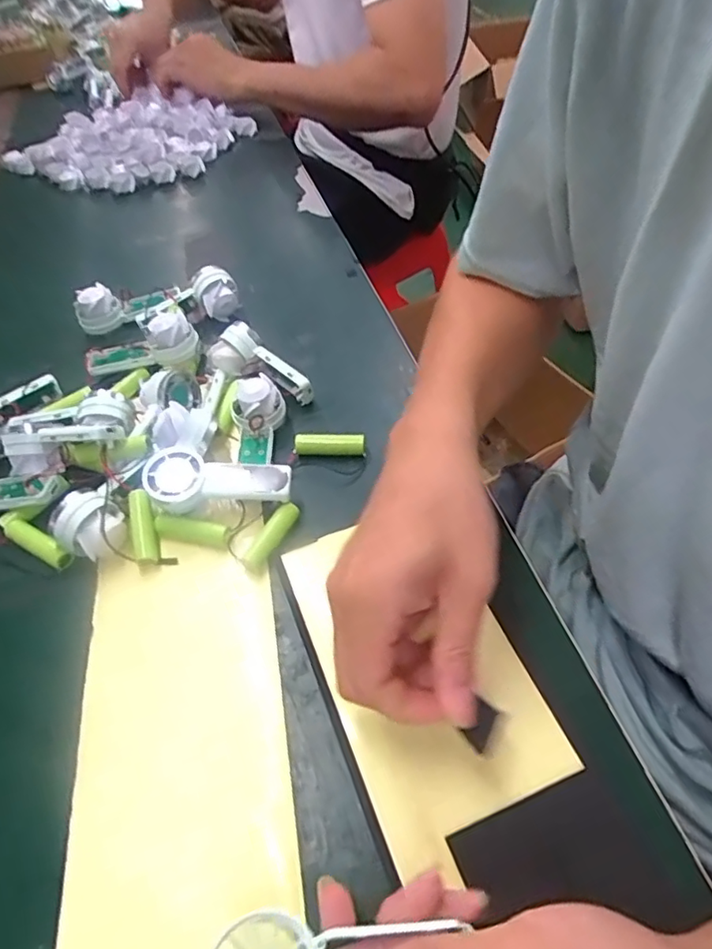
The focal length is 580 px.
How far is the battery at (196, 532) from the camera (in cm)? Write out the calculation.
Edges: (154, 524), (229, 538)
True size: about 4.9 cm
Size in the image = sqrt((229 - 154)^2 + (538 - 524)^2) = 76 px
Depth = focal length * true size / size in the image = 580 * 4.9 / 76 = 37.4 cm
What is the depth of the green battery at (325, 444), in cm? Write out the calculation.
Edges: (294, 445), (365, 445)
True size: about 5.2 cm
Size in the image = 365 - 294 = 71 px
Depth = focal length * true size / size in the image = 580 * 5.2 / 71 = 42.5 cm
